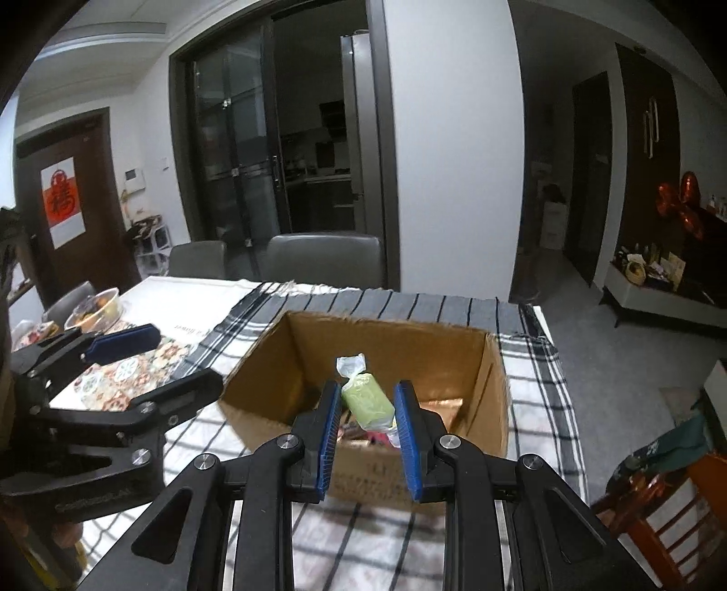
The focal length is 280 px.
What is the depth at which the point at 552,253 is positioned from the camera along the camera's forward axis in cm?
275.2

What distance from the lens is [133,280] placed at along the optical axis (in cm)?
174.5

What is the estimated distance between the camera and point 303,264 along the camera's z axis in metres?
0.76

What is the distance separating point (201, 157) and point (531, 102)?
137.00 inches

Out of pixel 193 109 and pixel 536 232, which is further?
pixel 536 232

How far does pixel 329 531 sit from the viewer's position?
0.760 ft

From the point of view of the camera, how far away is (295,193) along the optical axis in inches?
128.33

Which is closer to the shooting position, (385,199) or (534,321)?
(534,321)

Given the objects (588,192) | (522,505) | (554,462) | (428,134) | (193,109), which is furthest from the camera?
(588,192)

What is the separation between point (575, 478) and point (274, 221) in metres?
1.86

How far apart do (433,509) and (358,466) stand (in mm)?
111

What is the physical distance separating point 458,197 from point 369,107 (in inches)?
26.06

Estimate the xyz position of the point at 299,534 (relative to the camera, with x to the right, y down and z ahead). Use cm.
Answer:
(-7.4, 24.0, 22.7)

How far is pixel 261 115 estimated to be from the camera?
127.0 cm

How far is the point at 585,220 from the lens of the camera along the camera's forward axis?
214.8 cm

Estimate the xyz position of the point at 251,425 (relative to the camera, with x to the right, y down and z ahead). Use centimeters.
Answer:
(-9.5, 9.1, 20.1)

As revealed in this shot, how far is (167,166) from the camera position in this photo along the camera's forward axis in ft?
4.84

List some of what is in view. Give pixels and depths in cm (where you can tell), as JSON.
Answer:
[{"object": "green wrapped snack", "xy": [367, 400], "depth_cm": 11.9}, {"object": "red chair", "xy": [668, 509]}, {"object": "box", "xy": [268, 359], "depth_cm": 29.0}]
